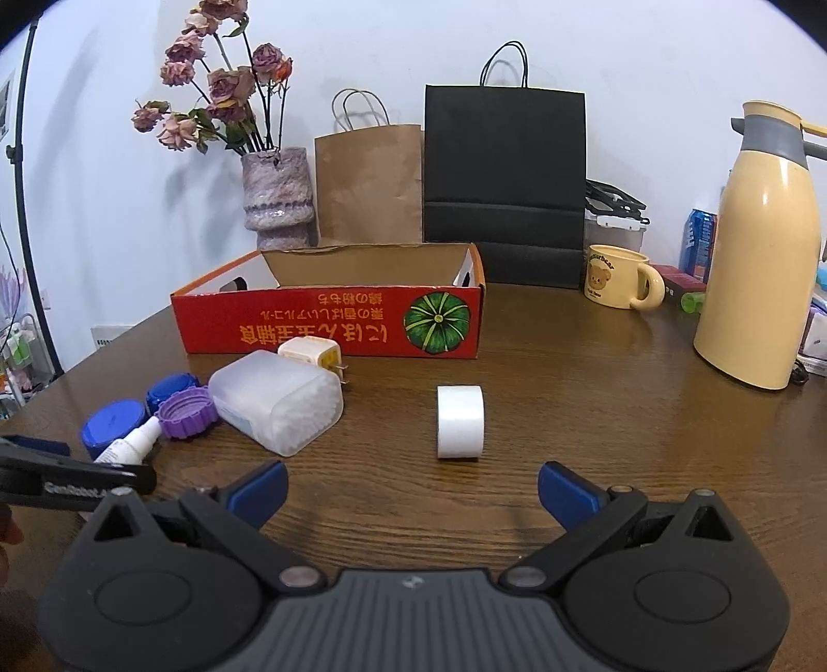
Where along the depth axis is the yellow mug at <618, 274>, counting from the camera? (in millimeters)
468 mm
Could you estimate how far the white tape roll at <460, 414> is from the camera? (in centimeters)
21.2 cm
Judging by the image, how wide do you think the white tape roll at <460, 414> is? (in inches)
1.0 in
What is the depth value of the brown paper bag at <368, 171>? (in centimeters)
59.2 cm
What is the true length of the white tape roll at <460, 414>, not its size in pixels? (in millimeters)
42 mm
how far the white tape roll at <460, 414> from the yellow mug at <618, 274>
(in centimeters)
39.7 cm
